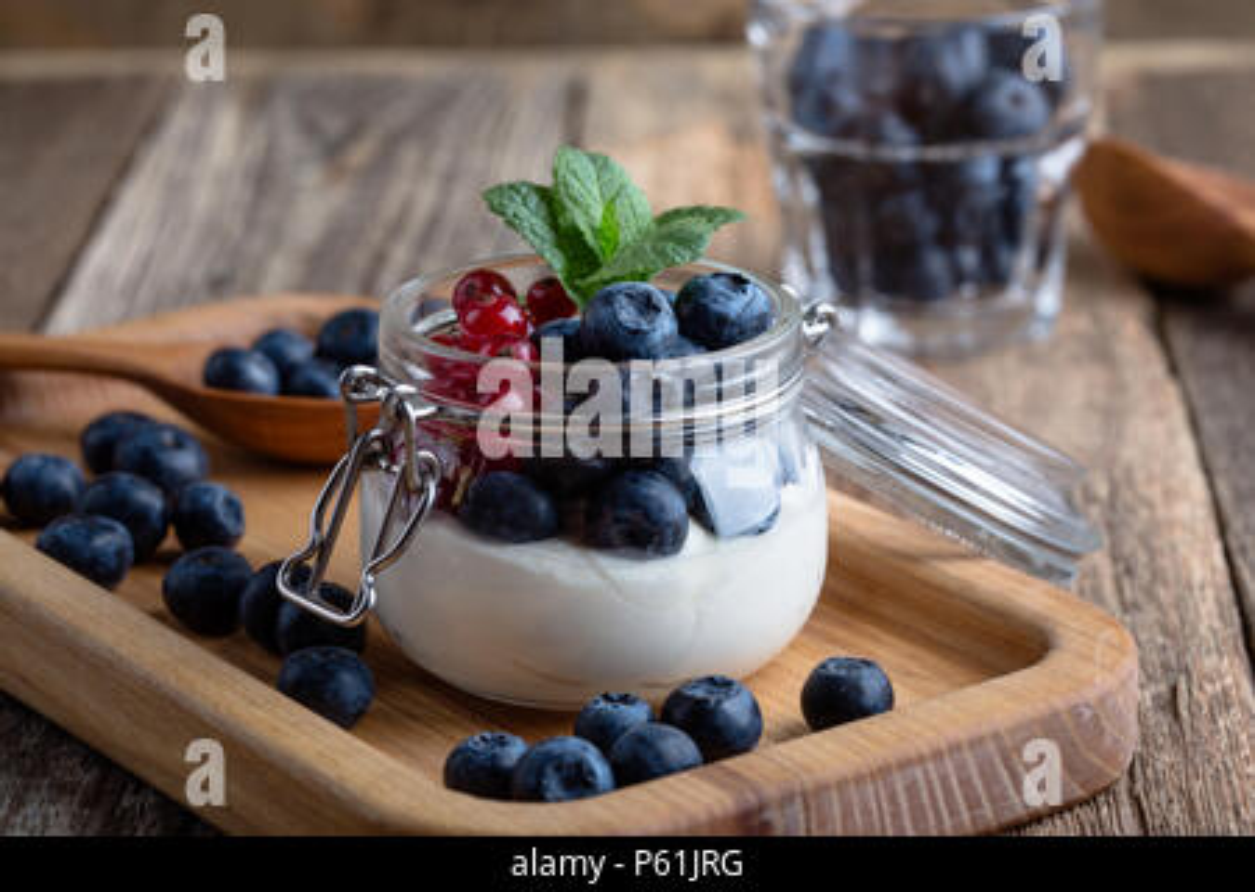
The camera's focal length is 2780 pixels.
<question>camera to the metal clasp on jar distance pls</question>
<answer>~50.9 cm.</answer>
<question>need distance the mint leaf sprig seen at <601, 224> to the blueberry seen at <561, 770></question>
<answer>~11.4 cm.</answer>
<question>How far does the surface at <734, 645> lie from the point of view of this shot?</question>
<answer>~49.6 cm.</answer>
